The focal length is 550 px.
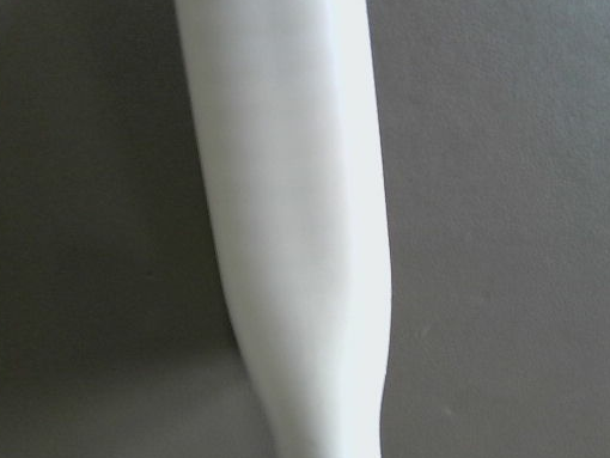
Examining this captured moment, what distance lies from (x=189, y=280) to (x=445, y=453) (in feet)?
0.35

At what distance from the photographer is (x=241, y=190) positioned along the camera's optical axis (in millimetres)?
120

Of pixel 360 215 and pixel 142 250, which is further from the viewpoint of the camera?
pixel 142 250

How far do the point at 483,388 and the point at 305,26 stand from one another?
0.445 ft

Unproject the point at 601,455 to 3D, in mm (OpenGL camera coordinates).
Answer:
(103, -79, -192)

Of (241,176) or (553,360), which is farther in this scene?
(553,360)

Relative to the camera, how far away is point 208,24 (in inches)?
4.60

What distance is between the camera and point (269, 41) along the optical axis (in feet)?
0.38

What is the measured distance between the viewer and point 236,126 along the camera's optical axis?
0.12 m

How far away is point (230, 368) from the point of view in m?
0.19

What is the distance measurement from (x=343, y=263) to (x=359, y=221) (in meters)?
0.01

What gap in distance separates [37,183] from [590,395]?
0.20m

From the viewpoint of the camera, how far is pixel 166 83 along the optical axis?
174 millimetres

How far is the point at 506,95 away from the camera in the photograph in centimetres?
17.5

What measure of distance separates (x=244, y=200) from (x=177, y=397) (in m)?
0.10

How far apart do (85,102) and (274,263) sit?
9.6 cm

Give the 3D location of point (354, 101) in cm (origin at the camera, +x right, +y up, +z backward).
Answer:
(1.1, 2.8, -12.2)

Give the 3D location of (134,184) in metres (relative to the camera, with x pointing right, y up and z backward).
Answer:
(-0.055, 0.014, -0.179)

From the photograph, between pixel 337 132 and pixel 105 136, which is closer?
pixel 337 132

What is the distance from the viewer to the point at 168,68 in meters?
0.17

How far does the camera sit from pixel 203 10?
11.7 cm
